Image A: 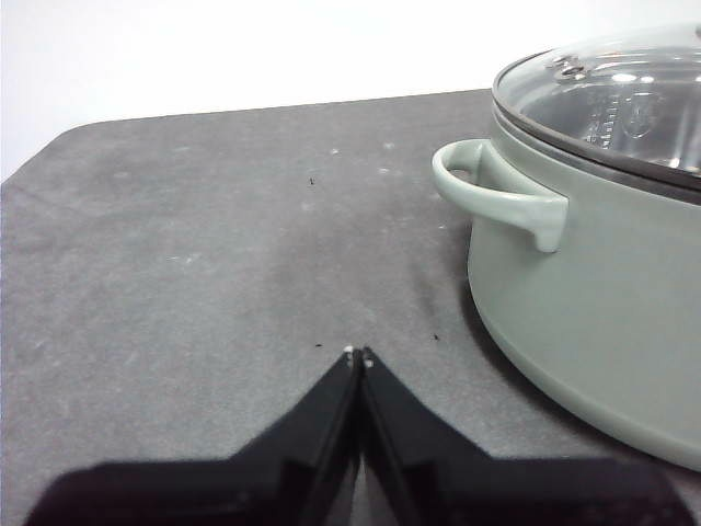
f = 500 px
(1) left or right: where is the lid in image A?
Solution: right
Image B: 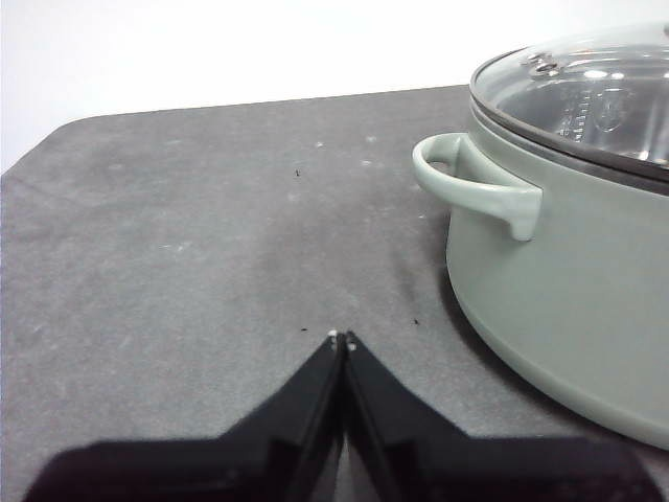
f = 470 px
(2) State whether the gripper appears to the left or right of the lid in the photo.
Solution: left
